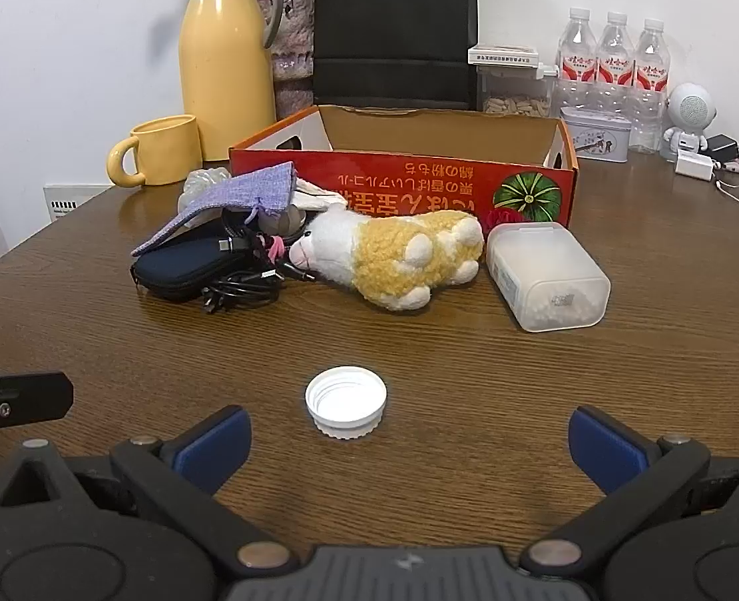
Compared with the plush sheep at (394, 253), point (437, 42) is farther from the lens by 348mm.
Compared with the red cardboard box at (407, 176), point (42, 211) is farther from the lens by 865mm.
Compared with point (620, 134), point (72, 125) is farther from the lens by 464mm.
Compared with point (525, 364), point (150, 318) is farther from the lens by 62mm.
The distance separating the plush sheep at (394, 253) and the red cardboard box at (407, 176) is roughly 138mm.
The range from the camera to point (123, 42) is 927mm.
